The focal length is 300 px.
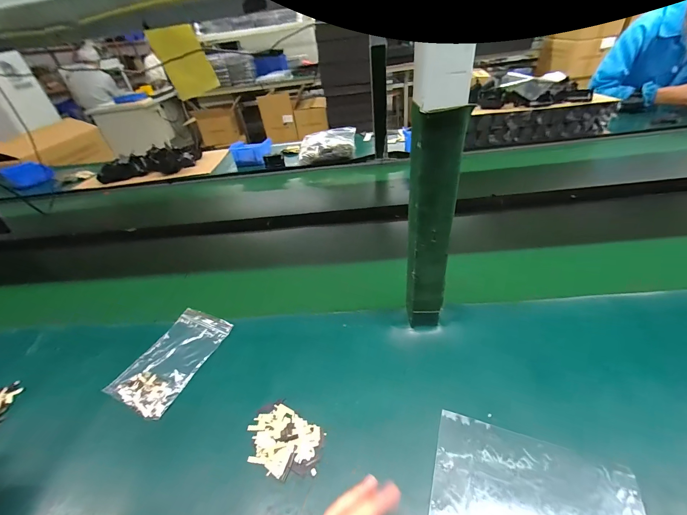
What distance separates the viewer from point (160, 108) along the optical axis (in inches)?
72.64

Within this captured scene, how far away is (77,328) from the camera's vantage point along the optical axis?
46.3 centimetres

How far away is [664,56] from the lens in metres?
0.98

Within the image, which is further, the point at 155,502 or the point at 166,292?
the point at 166,292

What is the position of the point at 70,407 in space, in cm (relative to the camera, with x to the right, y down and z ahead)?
(-34.4, 18.8, 37.6)

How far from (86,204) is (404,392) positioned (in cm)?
91.2

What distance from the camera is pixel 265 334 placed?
42.9cm

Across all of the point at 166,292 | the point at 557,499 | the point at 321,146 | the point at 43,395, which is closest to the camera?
the point at 557,499

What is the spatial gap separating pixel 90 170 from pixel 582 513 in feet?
4.22

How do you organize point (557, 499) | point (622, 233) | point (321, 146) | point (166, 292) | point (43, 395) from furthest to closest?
point (321, 146)
point (622, 233)
point (166, 292)
point (43, 395)
point (557, 499)

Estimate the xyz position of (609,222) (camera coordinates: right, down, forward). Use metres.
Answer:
(0.592, -0.078, 0.666)

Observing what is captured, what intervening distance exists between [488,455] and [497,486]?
0.03 m

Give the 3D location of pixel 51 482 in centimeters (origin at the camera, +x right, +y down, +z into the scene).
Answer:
(-31.9, 24.6, 32.6)

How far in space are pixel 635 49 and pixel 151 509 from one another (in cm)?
163.2

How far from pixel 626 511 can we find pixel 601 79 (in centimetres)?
130.8

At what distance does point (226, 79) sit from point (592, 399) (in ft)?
7.88

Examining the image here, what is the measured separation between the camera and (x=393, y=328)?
44.3cm

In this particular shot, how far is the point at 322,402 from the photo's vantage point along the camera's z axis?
37.3 centimetres

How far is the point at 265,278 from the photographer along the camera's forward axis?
63.7 centimetres

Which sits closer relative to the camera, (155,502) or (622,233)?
(155,502)

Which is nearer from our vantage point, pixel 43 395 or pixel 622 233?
pixel 43 395

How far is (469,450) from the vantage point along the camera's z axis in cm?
31.5
